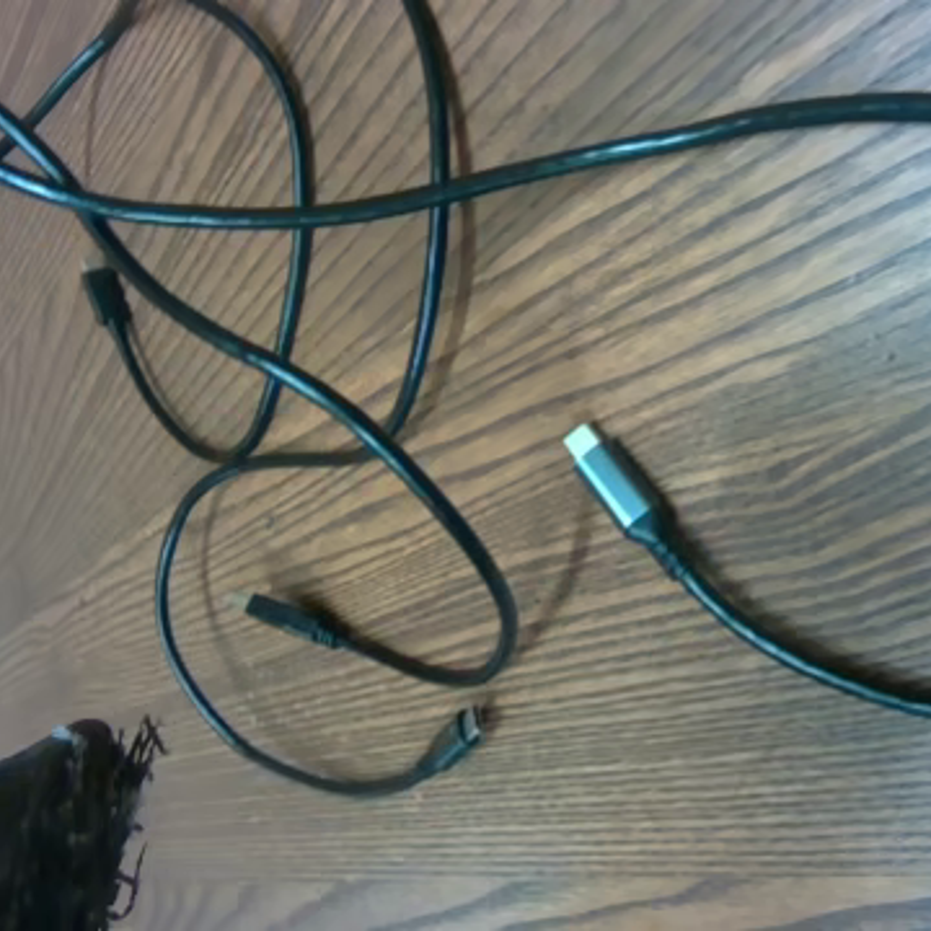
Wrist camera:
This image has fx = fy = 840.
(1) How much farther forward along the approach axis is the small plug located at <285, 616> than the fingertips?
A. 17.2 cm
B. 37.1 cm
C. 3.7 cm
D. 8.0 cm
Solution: A
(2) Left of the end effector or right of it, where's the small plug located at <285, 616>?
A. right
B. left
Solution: B
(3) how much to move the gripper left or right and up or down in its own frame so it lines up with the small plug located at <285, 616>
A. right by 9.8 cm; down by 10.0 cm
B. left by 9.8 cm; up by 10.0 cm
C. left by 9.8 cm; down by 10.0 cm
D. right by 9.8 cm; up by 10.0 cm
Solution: C
